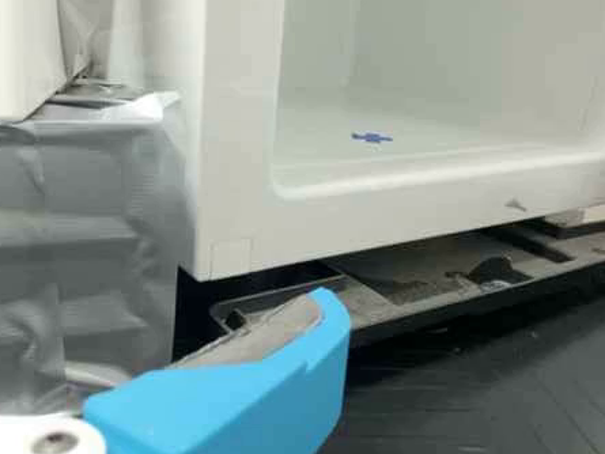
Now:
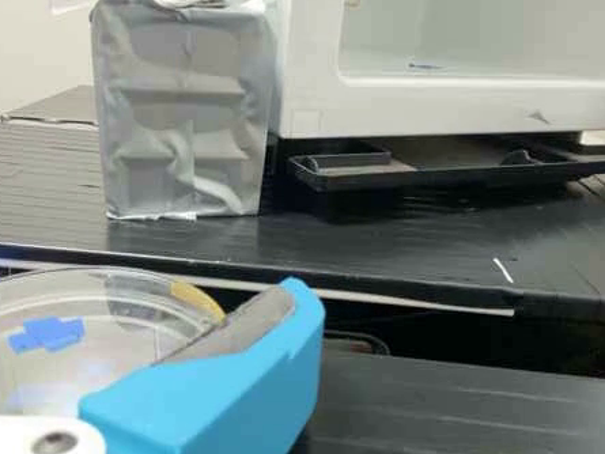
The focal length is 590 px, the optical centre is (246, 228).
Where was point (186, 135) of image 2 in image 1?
[48, 306]
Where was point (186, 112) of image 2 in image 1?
[45, 273]
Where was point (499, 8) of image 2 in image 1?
[440, 50]
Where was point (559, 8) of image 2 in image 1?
[513, 55]
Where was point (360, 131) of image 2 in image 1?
[306, 254]
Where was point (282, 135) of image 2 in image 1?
[198, 277]
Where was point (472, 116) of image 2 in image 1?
[442, 214]
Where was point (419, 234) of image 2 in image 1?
[403, 422]
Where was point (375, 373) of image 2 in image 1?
out of view
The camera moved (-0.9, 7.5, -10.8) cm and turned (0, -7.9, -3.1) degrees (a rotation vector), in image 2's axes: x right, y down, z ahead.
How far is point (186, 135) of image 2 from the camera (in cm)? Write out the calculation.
Same point in image 1: (48, 306)
Lens distortion: small
Corrected for the turn = (48, 306) rotated by (0, 7.9, 3.1) degrees = (131, 295)
Disparity in y = 295 − 135 = 160 px
Pixels from centre = 295 − 228 = 67 px
Depth = (focal length × move down − pixels from centre × move ahead) / disparity = (590 × 7.5 − 67 × (-10.8)) / 160 = (4425 − (-723.6)) / 160 = 5148.6 / 160 = 32.2 cm
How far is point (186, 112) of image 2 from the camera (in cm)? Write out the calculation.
Same point in image 1: (45, 273)
Lens distortion: small
Corrected for the turn = (45, 273) rotated by (0, 7.9, 3.1) degrees = (130, 263)
Disparity in y = 263 − 112 = 151 px
Pixels from centre = 263 − 228 = 35 px
Depth = (focal length × move down − pixels from centre × move ahead) / disparity = (590 × 7.5 − 35 × (-10.8)) / 151 = (4425 − (-378)) / 151 = 4803 / 151 = 31.8 cm
